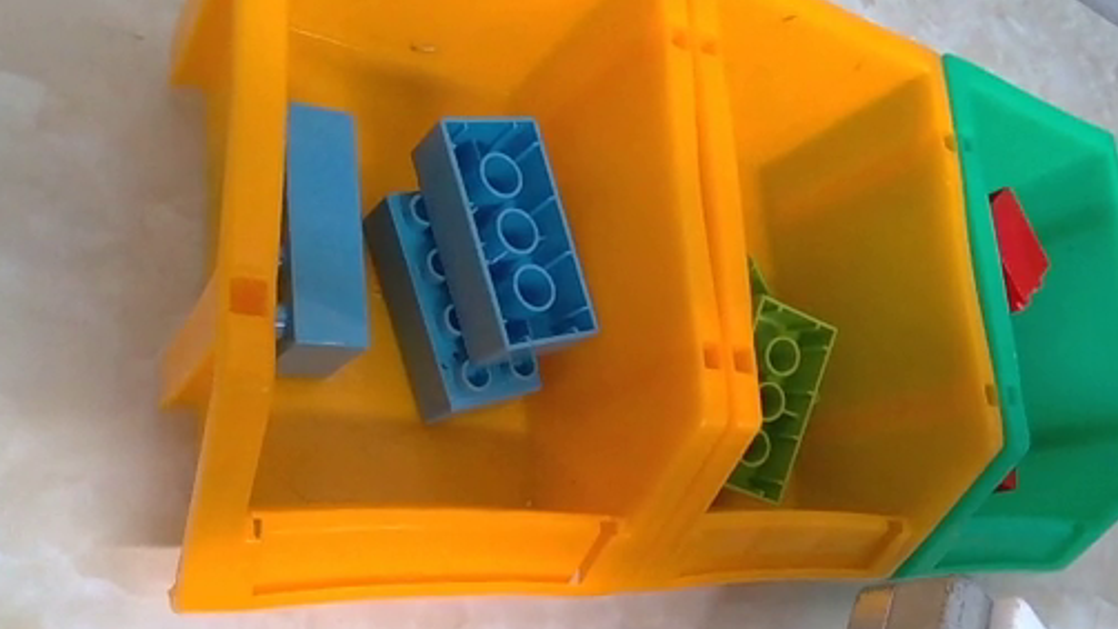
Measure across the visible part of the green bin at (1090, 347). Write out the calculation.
Real span ~ 18.3 cm
Edges: (1031, 569), (1073, 117)
Span in pixels = sqrt((1073 - 1031)**2 + (569 - 117)**2) = 454 px
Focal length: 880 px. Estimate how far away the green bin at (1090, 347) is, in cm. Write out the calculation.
Distance = focal length * real span / span in pixels = 880 * 18.3 / 454 = 35.5 cm
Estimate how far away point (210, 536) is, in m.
0.18
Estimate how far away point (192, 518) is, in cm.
17.4
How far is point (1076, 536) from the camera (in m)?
0.36
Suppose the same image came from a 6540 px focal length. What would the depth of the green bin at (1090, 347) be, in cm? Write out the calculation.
Distance = focal length * real span / span in pixels = 6540 * 18.3 / 454 = 263.6 cm
